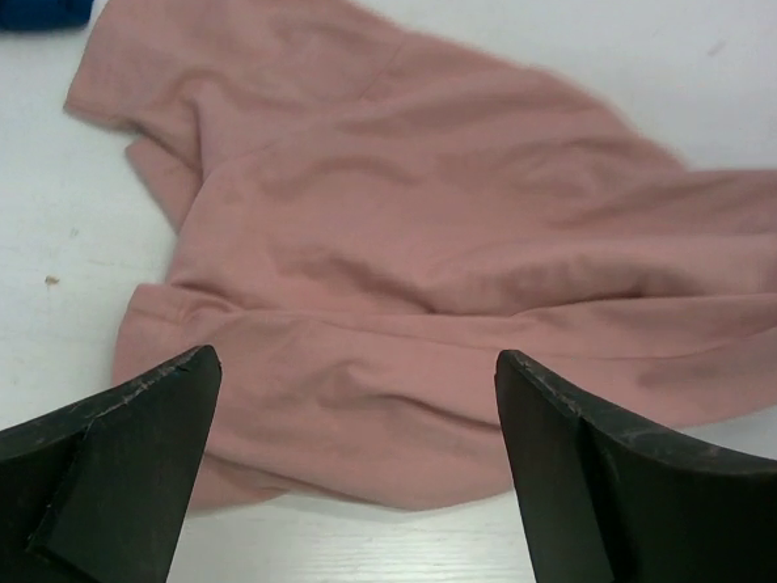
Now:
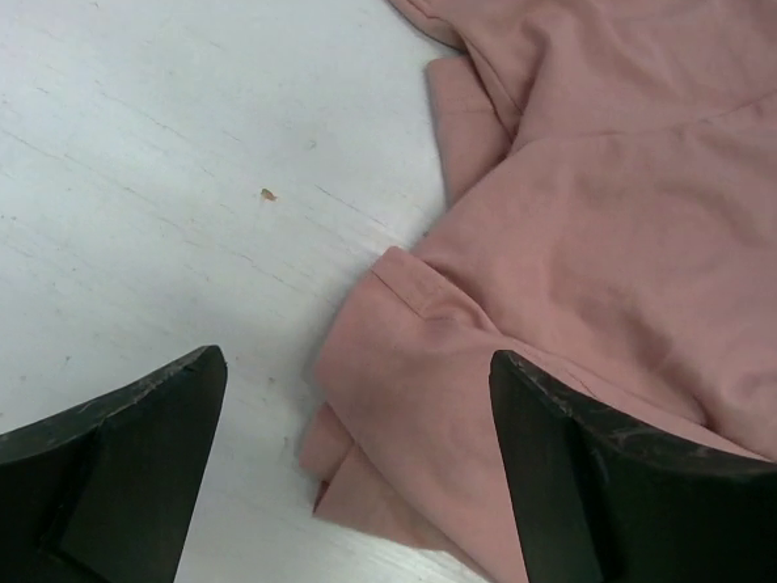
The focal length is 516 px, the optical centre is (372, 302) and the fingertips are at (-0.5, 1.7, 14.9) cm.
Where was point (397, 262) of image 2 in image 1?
[147, 293]
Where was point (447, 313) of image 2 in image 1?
[198, 313]
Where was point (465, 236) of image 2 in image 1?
[192, 254]
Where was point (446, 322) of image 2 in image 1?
[197, 319]
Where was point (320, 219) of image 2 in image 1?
[96, 283]
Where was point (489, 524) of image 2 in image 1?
[315, 451]
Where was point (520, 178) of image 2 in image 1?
[215, 200]
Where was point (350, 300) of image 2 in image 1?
[122, 335]
